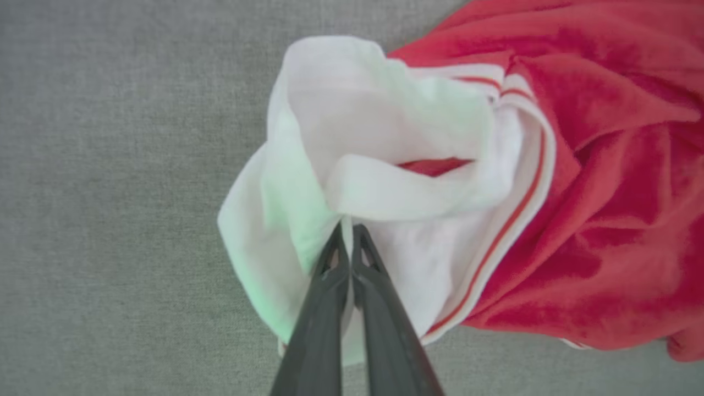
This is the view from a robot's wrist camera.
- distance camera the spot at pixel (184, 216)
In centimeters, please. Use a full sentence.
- The range from the camera to the spot at pixel (184, 216) is 13 cm.
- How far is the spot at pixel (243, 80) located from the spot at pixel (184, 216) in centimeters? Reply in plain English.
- Straight-line distance, the spot at pixel (243, 80) to the spot at pixel (184, 216): 7 cm.
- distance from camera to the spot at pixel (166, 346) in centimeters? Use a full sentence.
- Looking through the camera, the spot at pixel (166, 346) is about 13 cm away.
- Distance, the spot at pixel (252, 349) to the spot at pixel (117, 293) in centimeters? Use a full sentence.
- The estimated distance from the spot at pixel (117, 293) to the spot at pixel (252, 349) is 7 cm.
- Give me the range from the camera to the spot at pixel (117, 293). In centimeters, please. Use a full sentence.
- The camera sees the spot at pixel (117, 293) at a depth of 13 cm.
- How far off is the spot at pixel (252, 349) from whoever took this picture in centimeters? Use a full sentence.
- Seen from the camera, the spot at pixel (252, 349) lies at a depth of 14 cm.
